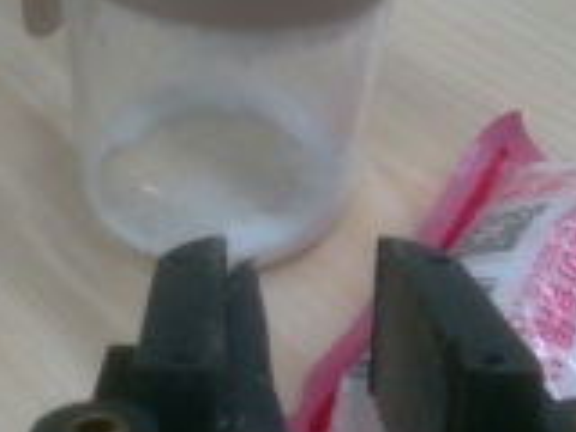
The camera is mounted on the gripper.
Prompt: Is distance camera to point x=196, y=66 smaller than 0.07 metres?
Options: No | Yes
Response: No

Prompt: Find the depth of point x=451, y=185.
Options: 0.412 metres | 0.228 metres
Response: 0.228 metres

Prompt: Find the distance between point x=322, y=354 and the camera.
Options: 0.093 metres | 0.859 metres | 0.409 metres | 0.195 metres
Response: 0.195 metres

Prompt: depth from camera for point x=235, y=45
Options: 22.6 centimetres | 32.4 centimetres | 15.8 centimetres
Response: 15.8 centimetres

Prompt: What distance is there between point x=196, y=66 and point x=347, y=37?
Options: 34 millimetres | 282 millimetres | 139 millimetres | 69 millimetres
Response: 34 millimetres

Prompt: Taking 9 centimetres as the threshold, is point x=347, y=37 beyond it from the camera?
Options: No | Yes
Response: Yes

